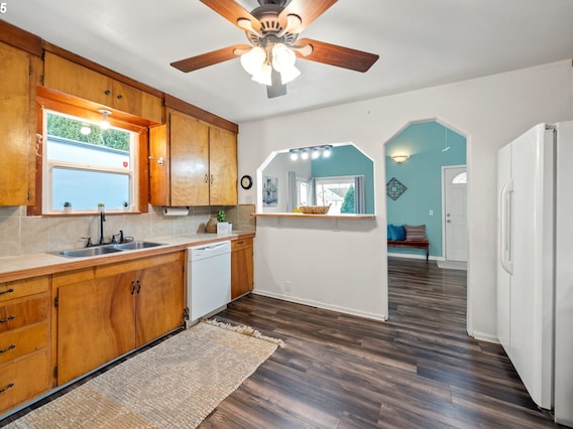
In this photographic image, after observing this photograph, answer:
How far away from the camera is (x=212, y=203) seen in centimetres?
352

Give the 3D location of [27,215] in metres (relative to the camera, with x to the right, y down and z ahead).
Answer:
(-2.11, 0.00, 2.11)

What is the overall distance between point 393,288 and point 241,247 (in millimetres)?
2434

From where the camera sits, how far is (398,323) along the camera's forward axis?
2.89 metres

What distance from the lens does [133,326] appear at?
228cm

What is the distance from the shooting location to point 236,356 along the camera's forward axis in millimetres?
2256

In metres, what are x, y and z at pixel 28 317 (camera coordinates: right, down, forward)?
(-1.65, 0.66, 1.66)

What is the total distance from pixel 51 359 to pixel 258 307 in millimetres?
2018

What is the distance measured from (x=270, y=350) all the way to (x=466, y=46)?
9.70ft

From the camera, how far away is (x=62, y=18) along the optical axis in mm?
1688

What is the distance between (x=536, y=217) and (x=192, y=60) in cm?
236

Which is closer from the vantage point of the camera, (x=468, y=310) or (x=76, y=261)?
(x=76, y=261)

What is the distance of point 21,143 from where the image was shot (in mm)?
1813

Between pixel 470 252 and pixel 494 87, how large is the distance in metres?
1.59

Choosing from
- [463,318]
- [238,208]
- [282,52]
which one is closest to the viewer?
[282,52]

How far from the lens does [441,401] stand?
176 centimetres

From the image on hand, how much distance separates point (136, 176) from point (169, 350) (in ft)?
6.21

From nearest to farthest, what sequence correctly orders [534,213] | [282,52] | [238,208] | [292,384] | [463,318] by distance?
[282,52] → [534,213] → [292,384] → [463,318] → [238,208]

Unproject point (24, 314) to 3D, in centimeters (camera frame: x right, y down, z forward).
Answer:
(-166, 63, 164)

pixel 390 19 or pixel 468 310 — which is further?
pixel 468 310

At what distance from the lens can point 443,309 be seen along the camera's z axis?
3.25 meters

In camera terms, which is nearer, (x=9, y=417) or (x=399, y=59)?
(x=9, y=417)

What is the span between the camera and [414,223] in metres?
6.20
